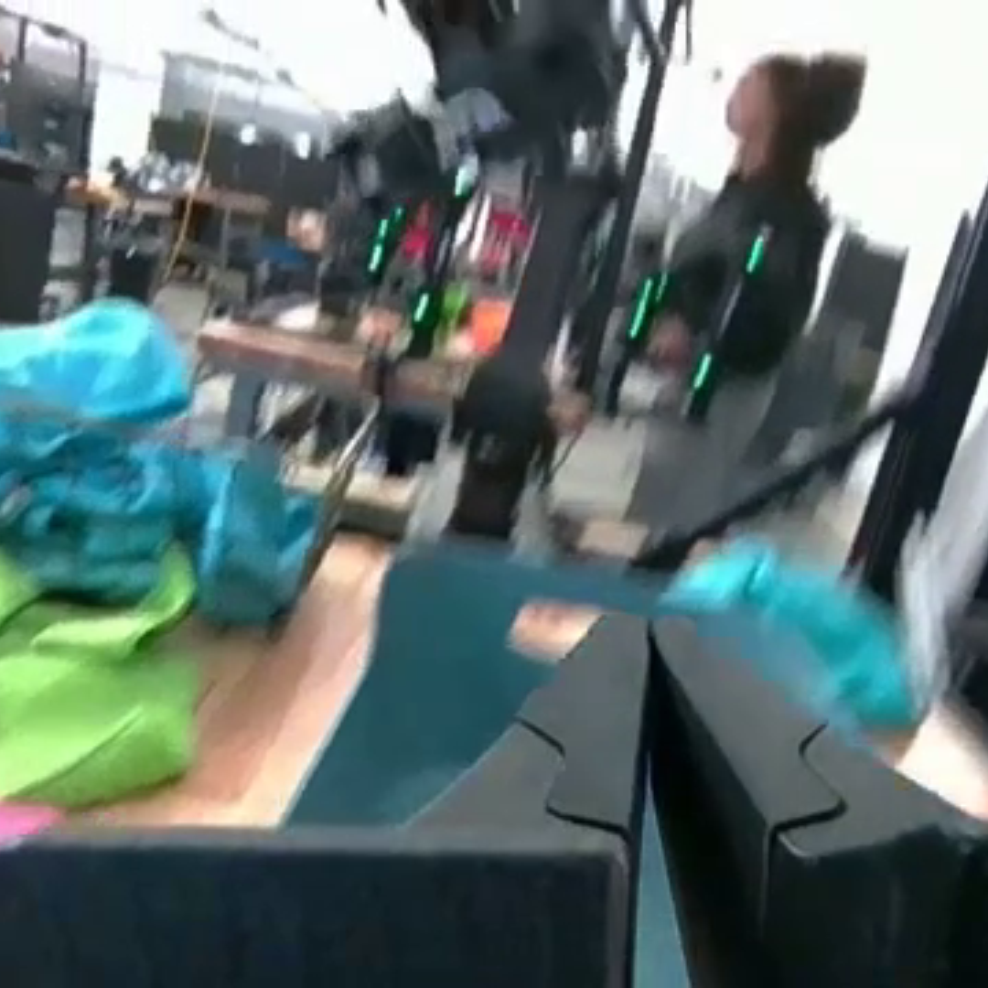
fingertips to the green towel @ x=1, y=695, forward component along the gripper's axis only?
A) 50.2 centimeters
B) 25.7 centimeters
B

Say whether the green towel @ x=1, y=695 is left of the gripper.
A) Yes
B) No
A

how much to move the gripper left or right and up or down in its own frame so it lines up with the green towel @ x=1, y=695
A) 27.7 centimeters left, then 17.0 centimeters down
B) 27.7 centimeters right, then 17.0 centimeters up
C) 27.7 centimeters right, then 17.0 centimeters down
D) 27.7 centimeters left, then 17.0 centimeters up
A

